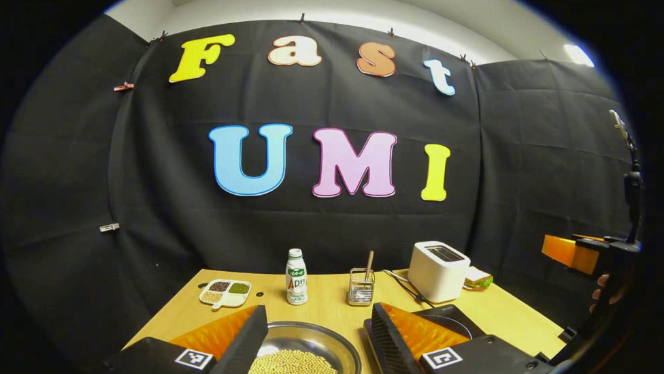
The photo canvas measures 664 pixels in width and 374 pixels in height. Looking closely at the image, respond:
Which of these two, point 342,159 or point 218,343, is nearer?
point 218,343

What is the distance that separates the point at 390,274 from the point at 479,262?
28.91 inches

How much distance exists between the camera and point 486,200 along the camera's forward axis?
3.344ft

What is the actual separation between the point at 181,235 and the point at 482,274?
123.3 centimetres

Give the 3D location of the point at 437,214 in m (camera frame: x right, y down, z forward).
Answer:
(0.533, 0.148, 1.003)

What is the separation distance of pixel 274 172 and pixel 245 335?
2.574 feet

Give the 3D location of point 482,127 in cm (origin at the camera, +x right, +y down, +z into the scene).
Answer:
(85.5, -41.1, 98.6)

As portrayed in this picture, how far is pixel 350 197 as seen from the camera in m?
0.916

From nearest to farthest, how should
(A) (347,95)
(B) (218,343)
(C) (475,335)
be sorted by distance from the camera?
1. (B) (218,343)
2. (C) (475,335)
3. (A) (347,95)

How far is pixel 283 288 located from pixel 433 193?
834 millimetres

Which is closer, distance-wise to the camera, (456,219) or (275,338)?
(275,338)

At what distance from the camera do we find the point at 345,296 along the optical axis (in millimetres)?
645

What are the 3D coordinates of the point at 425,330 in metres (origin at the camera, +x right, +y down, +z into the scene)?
(0.060, 0.097, 0.097)

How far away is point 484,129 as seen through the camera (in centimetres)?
97.0

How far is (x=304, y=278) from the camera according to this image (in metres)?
0.596

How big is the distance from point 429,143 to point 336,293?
0.857m

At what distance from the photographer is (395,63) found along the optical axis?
2.986ft

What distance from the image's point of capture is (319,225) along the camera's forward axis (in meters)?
0.890

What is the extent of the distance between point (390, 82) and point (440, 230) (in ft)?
2.862

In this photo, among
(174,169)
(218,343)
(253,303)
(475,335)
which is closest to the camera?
(218,343)

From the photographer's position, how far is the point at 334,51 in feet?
2.769

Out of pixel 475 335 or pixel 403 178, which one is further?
pixel 403 178

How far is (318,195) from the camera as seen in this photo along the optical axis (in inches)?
34.84
